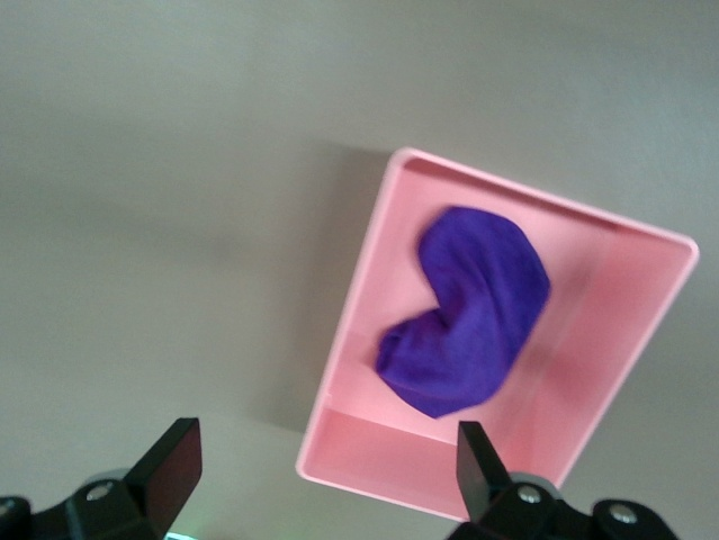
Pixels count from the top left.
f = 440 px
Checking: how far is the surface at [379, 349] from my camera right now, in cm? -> 47.8 centimeters
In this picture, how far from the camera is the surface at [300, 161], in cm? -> 41.9 centimeters
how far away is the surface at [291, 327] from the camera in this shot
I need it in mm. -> 479 millimeters
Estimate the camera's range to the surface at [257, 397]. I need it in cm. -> 51.2 centimeters
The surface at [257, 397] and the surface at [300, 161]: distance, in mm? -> 279 millimeters
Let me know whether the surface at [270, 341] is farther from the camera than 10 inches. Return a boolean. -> true
